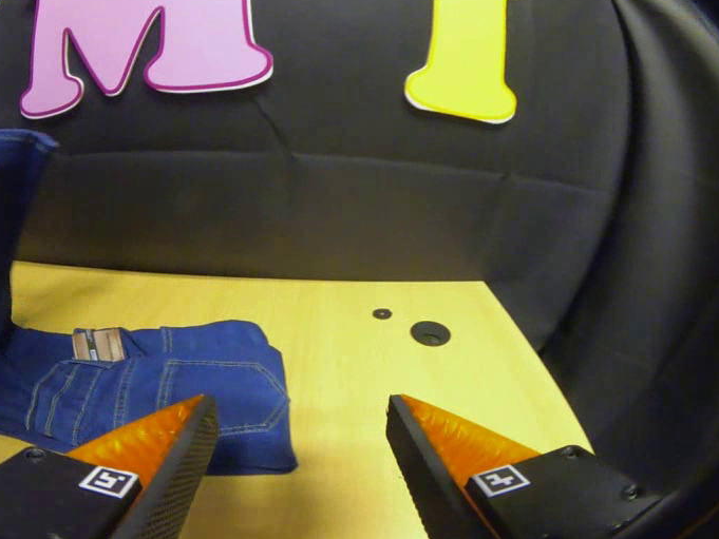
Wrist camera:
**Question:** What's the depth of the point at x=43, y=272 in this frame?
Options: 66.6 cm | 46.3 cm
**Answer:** 46.3 cm

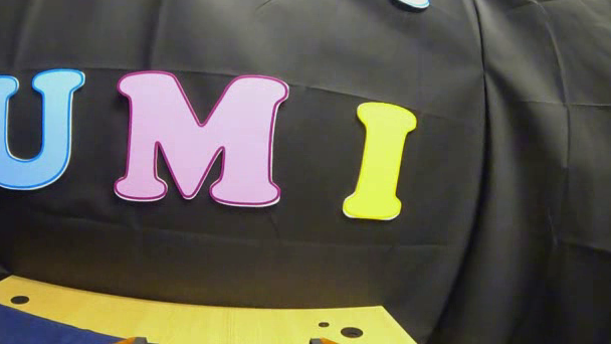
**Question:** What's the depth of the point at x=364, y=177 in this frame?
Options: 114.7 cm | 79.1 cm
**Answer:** 79.1 cm

